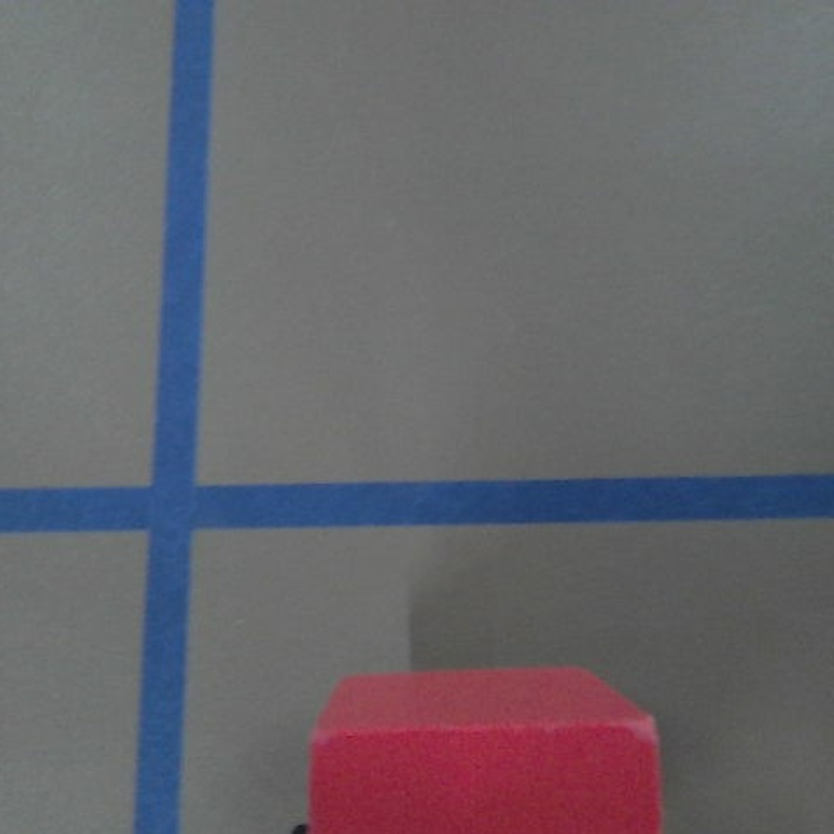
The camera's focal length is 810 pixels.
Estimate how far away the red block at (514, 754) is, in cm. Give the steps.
Physical size ≈ 5.2 cm
Opposite edges: (312, 754), (657, 754)
Apparent size = 657 - 312 = 345 px
Distance from the camera = focal length · physical size / apparent size = 810 · 5.2 / 345 = 12.2 cm
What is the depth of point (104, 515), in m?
0.191
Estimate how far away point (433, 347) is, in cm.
19.5
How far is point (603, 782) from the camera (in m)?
0.123
